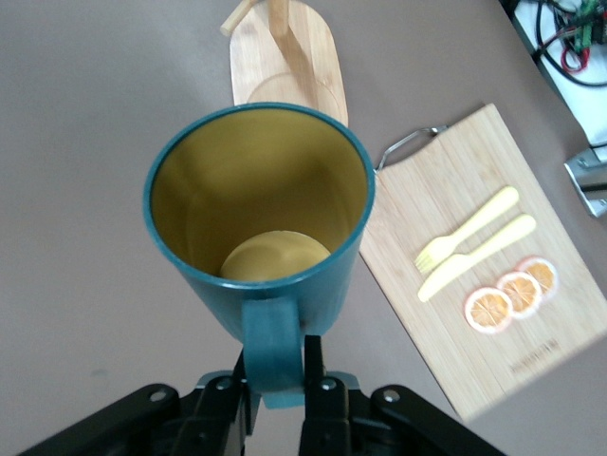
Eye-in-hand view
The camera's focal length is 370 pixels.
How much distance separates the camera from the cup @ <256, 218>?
20.5 centimeters
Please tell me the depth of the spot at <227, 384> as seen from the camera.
11.8 centimeters
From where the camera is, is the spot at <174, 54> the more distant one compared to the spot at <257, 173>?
yes
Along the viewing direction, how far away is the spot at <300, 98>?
45.2 centimeters
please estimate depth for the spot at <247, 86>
44.8 centimeters
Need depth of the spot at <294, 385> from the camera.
11.6 centimeters
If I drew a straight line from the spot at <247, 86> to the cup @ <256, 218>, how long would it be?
30.0 centimeters
